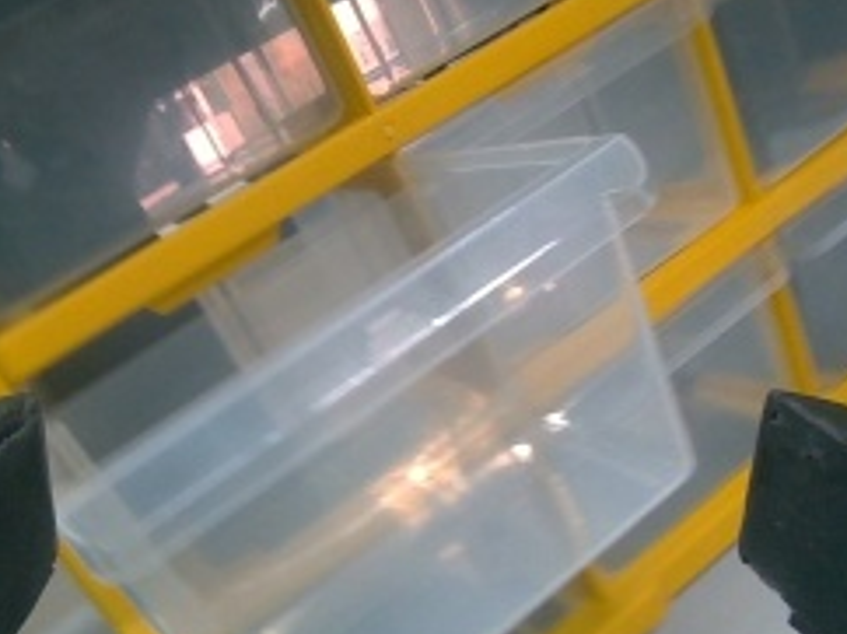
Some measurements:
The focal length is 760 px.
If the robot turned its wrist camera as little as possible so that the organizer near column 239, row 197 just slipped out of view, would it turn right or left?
right

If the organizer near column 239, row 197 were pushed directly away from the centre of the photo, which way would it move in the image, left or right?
left

